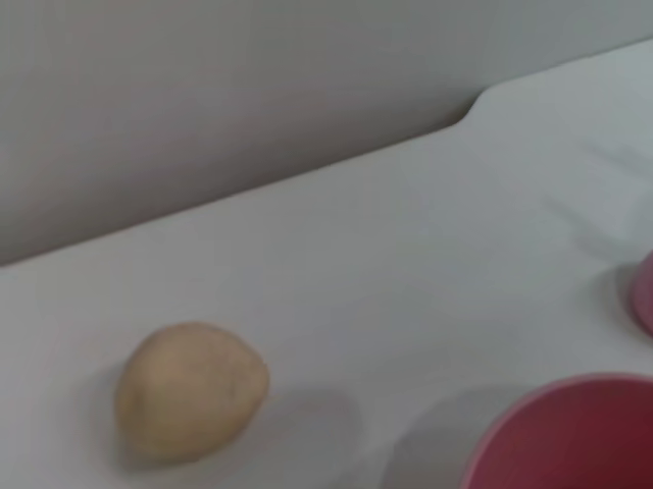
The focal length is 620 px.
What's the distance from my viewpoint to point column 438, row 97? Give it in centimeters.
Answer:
42.9
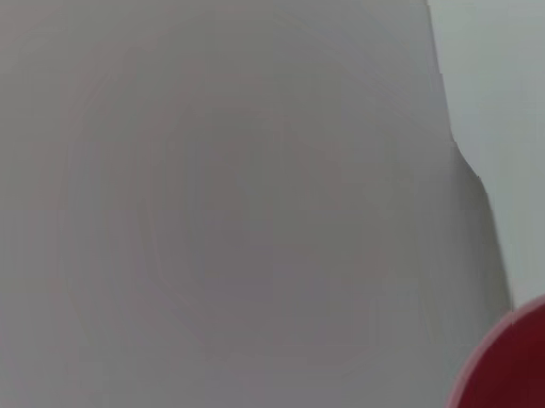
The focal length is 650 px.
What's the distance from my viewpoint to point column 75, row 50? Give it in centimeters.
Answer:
44.5
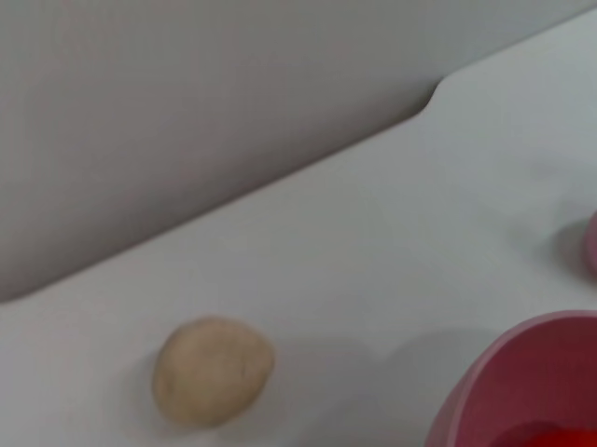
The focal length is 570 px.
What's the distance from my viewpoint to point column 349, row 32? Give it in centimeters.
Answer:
37.0
